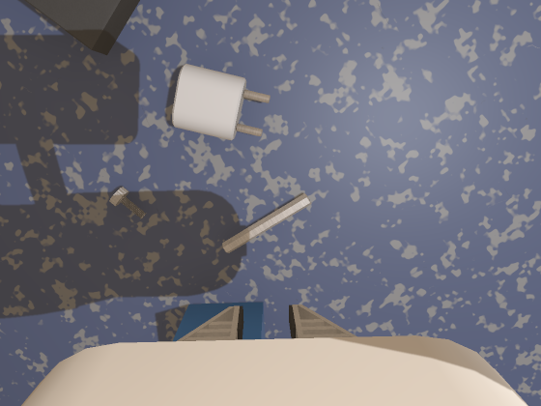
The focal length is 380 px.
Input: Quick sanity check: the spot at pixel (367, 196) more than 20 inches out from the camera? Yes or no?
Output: No
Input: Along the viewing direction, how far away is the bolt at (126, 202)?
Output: 9.2 inches
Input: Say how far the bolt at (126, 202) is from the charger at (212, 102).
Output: 3.3 inches
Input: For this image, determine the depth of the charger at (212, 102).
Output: 8.0 inches
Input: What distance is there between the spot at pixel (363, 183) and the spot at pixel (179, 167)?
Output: 4.5 inches
